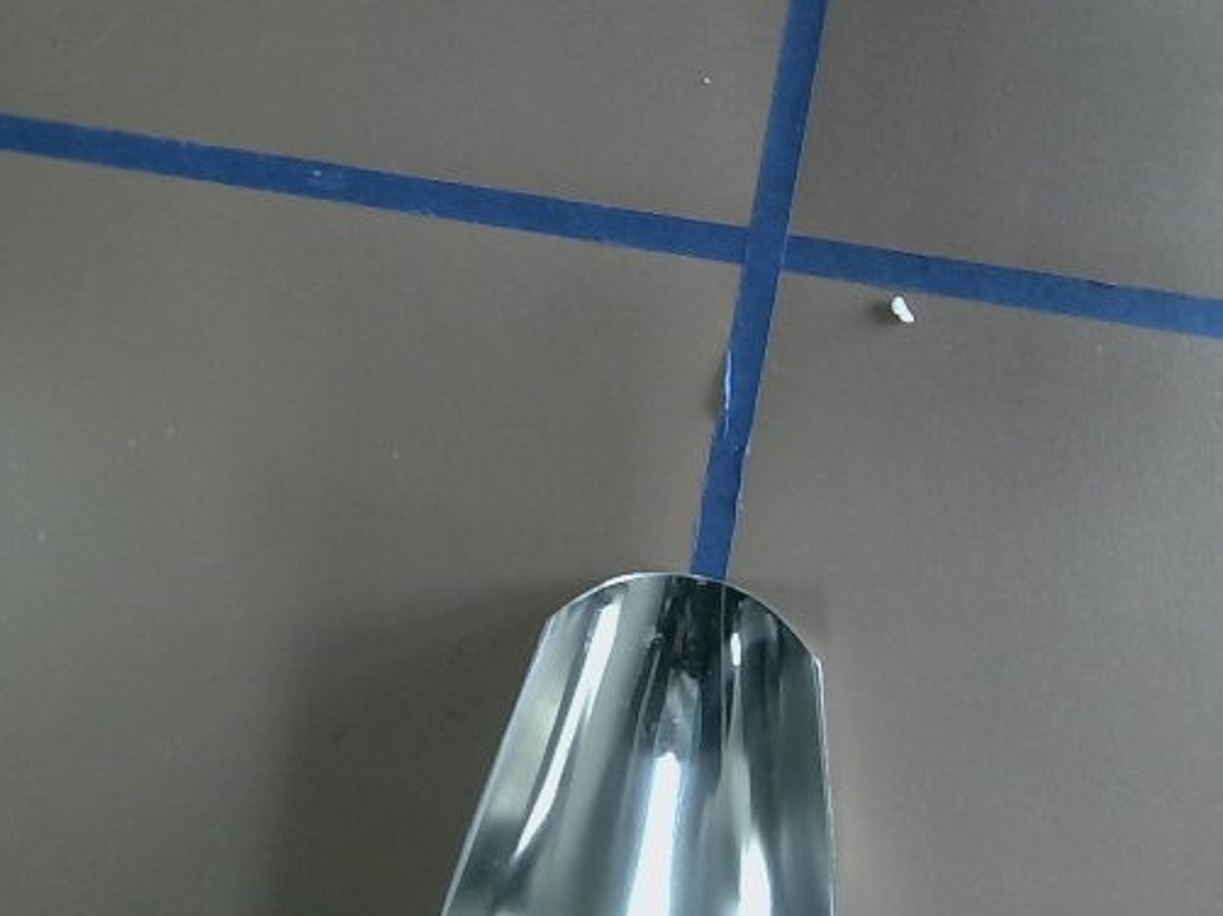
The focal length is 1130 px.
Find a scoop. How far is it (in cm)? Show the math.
Location: (641, 897)
Edges: (473, 818), (829, 818)
Size in pixels = 829 - 473 = 356 px
True size ~ 9.0 cm
Depth = focal length * true size / size in pixels = 1130 * 9.0 / 356 = 28.6 cm
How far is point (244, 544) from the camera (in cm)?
31.0
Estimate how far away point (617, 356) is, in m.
0.302
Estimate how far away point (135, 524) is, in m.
0.312
